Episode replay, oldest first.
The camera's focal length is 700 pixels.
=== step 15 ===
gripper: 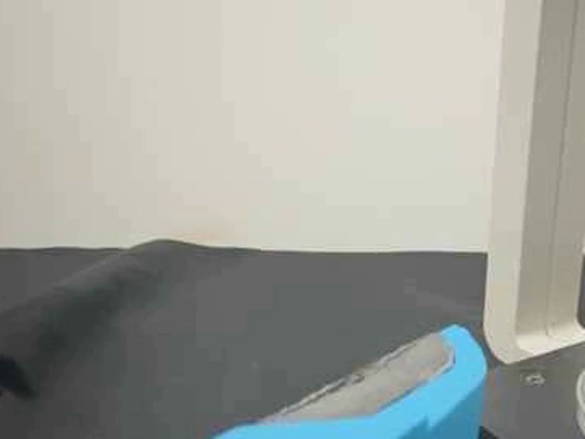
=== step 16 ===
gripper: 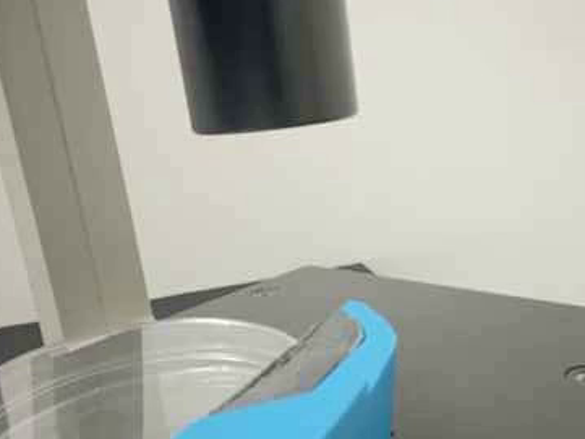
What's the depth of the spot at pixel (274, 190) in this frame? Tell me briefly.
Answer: About 93.3 cm.
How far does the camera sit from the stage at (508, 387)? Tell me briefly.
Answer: The stage at (508, 387) sits about 16.1 cm away.
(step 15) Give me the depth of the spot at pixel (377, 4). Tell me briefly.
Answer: 99.4 cm or so.
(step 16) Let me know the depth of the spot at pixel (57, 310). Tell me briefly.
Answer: 29.4 cm, roughly.
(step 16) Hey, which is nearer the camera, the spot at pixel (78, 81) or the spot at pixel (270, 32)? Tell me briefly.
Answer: The spot at pixel (270, 32) is closest.
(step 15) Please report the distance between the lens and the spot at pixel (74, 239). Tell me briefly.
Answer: The depth is 118.0 cm.
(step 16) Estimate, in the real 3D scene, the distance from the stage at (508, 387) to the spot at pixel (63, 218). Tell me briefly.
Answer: approx 19.6 cm
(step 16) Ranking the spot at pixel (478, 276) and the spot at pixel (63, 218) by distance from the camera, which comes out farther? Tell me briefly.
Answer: The spot at pixel (478, 276), it's more distant.
